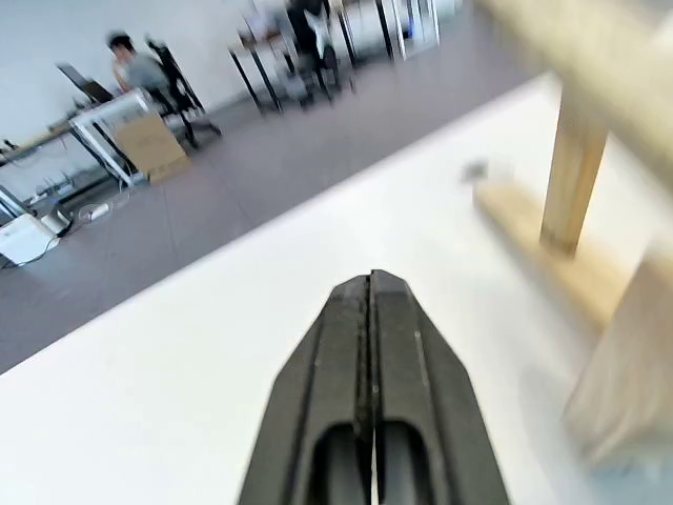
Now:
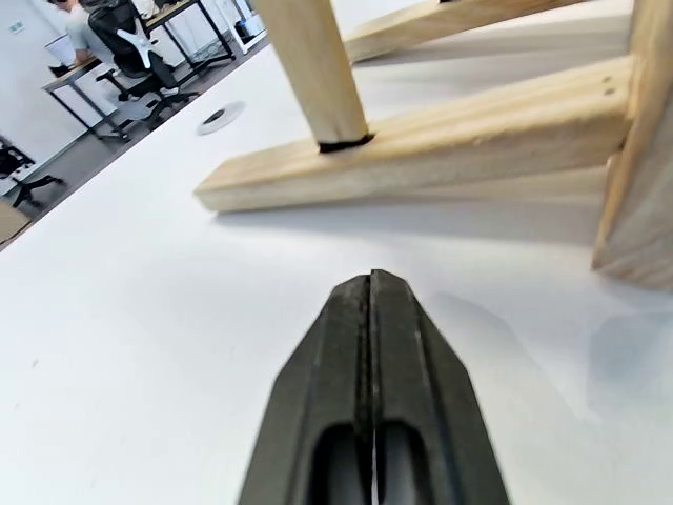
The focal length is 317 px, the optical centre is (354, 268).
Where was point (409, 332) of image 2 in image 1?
on the gripper
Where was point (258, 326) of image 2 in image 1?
out of view
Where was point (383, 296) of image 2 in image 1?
on the gripper
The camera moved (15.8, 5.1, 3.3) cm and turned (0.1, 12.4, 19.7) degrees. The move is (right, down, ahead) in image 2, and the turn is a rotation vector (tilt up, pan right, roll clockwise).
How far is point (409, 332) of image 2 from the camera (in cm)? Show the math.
In image 1: it moves with the camera, so can't triangulate
Estimated depth ≈ 6.5 cm
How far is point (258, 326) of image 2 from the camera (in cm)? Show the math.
In image 1: out of view, so can't triangulate
Estimated depth ≈ 14.5 cm
